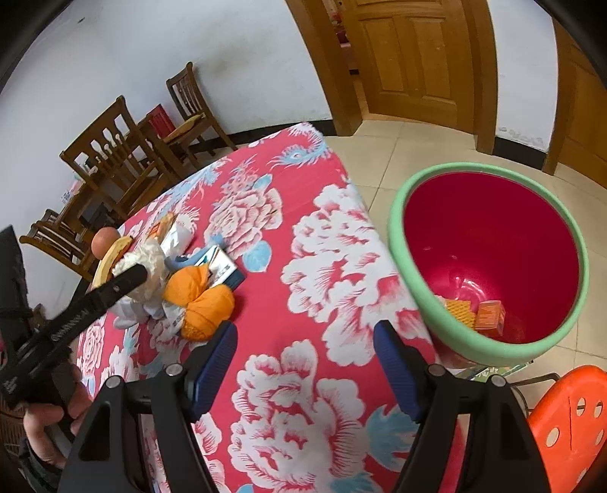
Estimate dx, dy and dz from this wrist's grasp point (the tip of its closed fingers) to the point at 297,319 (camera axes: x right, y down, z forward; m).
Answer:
(-0.006, 0.007, 0.049)

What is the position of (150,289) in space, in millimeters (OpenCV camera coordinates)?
(-142, 24, 181)

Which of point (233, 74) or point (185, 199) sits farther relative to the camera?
point (233, 74)

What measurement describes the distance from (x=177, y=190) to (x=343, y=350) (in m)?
0.44

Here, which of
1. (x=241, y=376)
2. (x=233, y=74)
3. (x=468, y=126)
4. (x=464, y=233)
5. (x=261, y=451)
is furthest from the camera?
(x=233, y=74)

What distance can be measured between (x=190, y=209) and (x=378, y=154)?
3.657ft

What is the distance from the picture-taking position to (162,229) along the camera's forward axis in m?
0.31

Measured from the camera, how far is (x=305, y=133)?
13.97 inches

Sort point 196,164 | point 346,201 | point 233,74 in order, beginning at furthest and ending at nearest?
point 196,164 → point 233,74 → point 346,201

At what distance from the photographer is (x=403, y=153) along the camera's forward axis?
1.08 metres

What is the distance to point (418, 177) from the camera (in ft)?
0.76

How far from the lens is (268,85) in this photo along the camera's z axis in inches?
47.37

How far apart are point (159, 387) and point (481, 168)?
36.7 centimetres

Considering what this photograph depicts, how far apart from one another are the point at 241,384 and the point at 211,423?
4.8 cm

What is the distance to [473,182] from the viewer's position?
237mm

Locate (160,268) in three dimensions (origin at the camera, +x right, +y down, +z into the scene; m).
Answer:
(-0.133, 0.004, 0.186)

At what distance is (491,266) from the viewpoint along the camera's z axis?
31.7 centimetres

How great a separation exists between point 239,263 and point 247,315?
61 mm

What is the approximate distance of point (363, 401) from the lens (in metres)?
0.13

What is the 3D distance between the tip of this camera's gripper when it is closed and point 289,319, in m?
0.05

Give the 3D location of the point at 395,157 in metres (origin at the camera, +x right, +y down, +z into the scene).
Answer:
(0.484, -0.563, 1.079)

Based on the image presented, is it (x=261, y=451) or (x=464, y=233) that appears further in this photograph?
(x=464, y=233)

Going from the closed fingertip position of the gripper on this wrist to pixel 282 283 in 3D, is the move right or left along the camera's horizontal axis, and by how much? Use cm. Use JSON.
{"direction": "left", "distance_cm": 2.0}

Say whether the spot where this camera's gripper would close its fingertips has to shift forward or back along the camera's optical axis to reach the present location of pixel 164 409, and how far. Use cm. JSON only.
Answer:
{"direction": "back", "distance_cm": 7.7}

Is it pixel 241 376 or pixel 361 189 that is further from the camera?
pixel 361 189

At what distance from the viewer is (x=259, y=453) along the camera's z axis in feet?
0.41

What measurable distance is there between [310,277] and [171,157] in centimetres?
147.3
